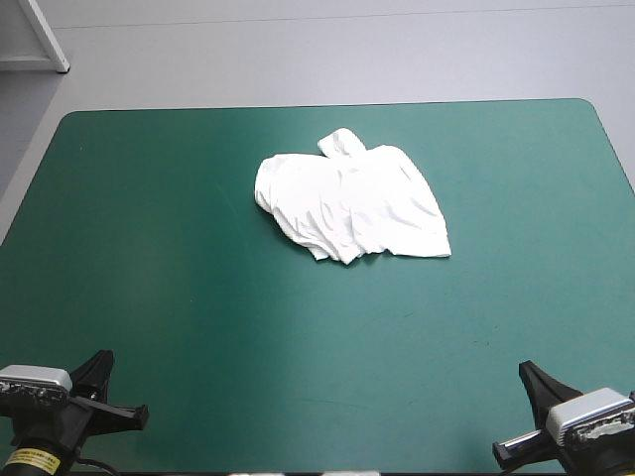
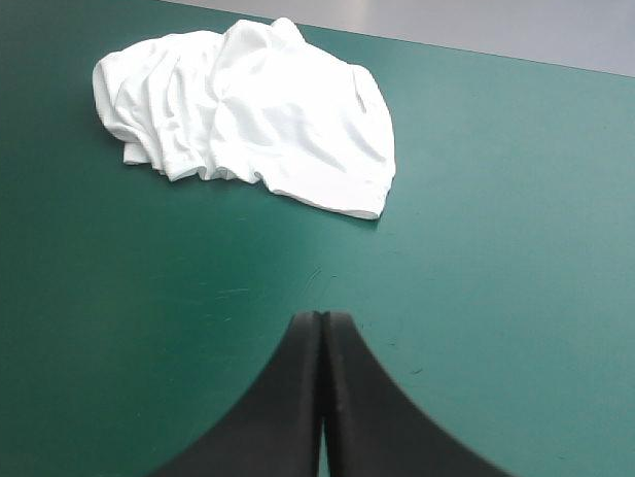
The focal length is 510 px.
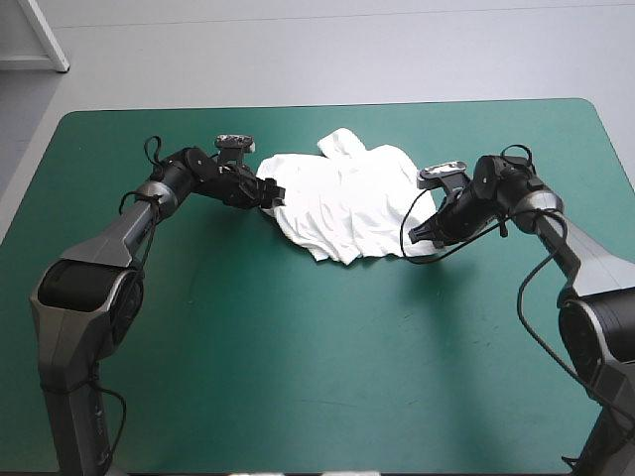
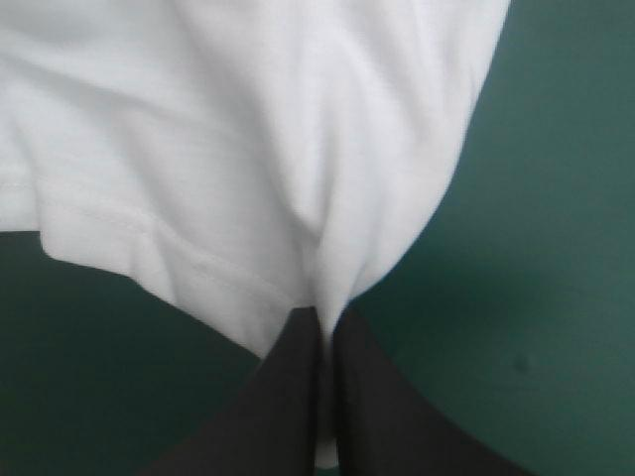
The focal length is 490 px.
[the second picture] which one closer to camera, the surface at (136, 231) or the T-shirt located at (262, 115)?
The surface at (136, 231).
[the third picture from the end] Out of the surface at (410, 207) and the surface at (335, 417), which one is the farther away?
The surface at (410, 207).
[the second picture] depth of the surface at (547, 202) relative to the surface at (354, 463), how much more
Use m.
0.397 m.
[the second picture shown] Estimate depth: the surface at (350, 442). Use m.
0.070 m.
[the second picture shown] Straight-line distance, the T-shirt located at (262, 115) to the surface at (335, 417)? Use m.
0.454 m.
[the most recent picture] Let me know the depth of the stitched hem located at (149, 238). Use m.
0.149 m.
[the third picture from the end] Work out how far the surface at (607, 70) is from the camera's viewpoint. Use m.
0.690 m.
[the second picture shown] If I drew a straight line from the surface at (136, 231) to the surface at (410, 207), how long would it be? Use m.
0.230 m.
